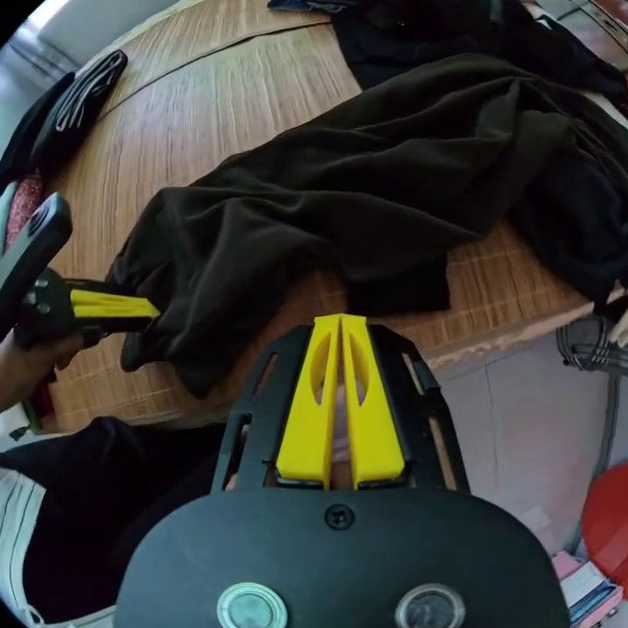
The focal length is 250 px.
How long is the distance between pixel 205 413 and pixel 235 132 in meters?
0.519

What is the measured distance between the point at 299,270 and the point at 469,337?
276mm

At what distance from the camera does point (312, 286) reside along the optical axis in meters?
0.349

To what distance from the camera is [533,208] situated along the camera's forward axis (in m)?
0.271

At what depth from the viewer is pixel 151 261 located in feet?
1.108

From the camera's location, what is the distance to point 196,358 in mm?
335

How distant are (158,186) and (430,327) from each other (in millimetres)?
578

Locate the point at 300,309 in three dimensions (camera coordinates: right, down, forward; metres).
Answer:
(-0.019, -0.007, 0.351)

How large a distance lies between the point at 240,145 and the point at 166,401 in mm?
489

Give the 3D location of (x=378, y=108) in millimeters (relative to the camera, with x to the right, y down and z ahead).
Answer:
(88, -314, 296)

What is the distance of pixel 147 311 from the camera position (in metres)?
0.308

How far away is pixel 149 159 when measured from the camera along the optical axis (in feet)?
1.416

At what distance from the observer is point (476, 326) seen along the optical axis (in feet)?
1.094

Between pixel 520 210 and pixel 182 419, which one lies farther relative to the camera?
pixel 182 419

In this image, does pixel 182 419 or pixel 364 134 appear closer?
pixel 364 134

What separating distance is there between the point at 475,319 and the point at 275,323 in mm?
307

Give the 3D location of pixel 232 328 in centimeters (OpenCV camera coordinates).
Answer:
(-11.3, 1.9, 33.6)

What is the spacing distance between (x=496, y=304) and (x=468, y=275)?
0.069 m

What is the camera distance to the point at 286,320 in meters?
0.352

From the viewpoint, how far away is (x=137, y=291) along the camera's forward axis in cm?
32.8
